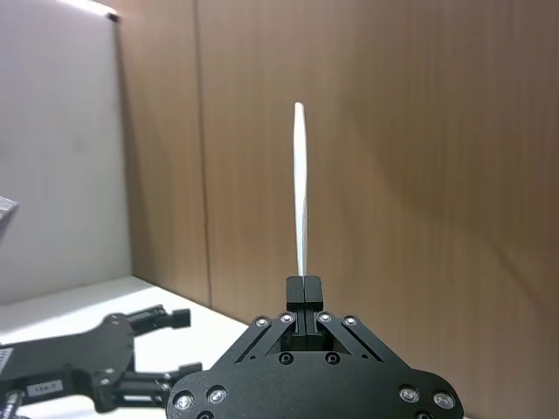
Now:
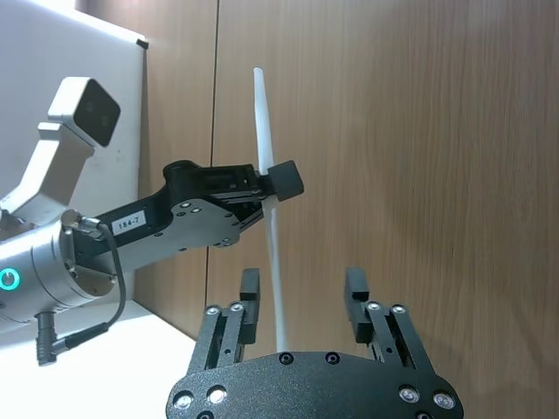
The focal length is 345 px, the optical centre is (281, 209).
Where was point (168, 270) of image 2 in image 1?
[166, 241]
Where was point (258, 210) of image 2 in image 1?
moved
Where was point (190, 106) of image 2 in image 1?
[174, 80]
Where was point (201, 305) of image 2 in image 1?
[204, 269]
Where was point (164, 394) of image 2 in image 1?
[185, 348]
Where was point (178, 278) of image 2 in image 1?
[178, 247]
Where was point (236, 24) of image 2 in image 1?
out of view
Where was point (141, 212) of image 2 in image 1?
moved
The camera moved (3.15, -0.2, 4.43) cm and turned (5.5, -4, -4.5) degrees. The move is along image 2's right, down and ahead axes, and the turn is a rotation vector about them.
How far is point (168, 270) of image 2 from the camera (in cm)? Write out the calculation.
Match in image 1: (166, 241)
Lens distortion: small
With the camera's turn undone = (166, 241) rotated by (-5.5, 4, 4.5) degrees = (188, 266)
Shift in x = 188 − 168 = 20 px
Pixels from centre = 188 − 281 = -93 px
Depth = (focal length × move right − pixels from centre × move ahead) / shift = (345 × 3.15 − (-93) × 4.43) / 20 = (1086.75 − (-411.99)) / 20 = 1498.74 / 20 = 74.9 cm
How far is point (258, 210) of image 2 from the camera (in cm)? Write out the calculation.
Match in image 1: it moved, so can't triangulate
Estimated depth ≈ 21.9 cm
